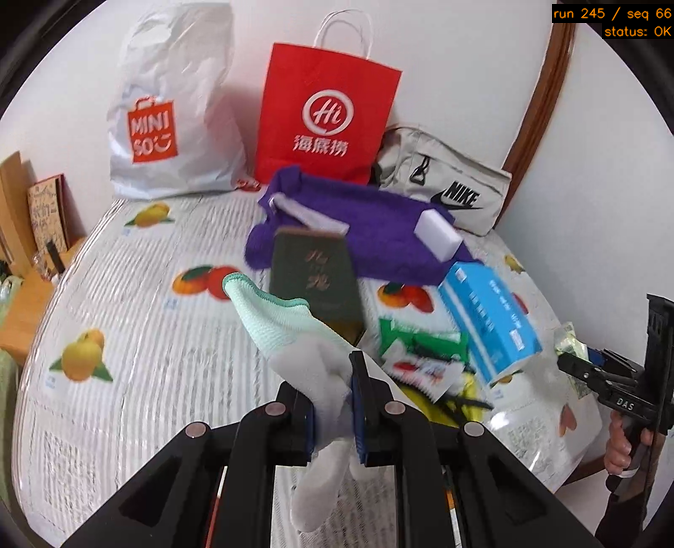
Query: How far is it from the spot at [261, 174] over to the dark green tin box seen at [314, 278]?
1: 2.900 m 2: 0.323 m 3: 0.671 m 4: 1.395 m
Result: 2
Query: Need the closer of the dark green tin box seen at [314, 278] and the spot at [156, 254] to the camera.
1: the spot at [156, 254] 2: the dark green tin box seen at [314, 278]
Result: 2
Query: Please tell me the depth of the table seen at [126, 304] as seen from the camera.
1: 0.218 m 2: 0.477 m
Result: 1
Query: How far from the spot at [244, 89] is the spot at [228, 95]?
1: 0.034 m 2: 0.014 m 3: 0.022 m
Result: 1
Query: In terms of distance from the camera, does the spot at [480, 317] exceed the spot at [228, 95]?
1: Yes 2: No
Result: 2
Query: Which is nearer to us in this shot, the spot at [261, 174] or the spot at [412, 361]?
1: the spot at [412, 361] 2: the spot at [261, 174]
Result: 1
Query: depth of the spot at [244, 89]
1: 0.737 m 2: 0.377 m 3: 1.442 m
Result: 2
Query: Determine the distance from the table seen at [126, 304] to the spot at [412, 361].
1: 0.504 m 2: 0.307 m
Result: 2
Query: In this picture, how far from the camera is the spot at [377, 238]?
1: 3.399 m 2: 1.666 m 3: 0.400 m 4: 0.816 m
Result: 3
